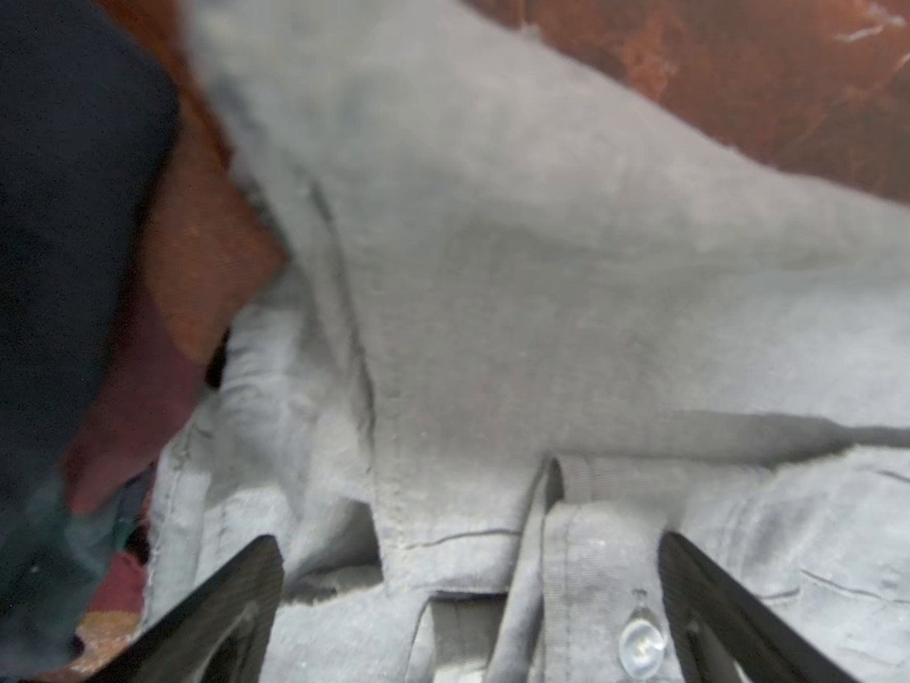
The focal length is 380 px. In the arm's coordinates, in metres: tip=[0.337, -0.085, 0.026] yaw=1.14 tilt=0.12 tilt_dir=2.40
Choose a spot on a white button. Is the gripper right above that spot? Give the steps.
White button: pixel (641, 650)
Spot straight below the gripper: (465, 525)
Error right in the image ≈ 0.053 m
Error up in the image ≈ -0.042 m
Image right, in the arm's axes = (cos(yaw), sin(yaw)) = (cos(1.14), sin(1.14)) = (0.418, 0.909)
Image up, in the arm's axes = (-sin(yaw), cos(yaw)) = (-0.909, 0.418)
Move = error right * image right + error up * image up = 0.053 * (0.418, 0.909) + (-0.042) * (-0.909, 0.418) = (0.060, 0.031) m
Target = tip + move = (0.337, -0.085) + (0.060, 0.031) = (0.397, -0.054) m
Length of the move = sqrt(0.060^2 + 0.031^2) = 0.068 m
Lined up (within 0.02 m)? 0.068 >= 0.02, so no
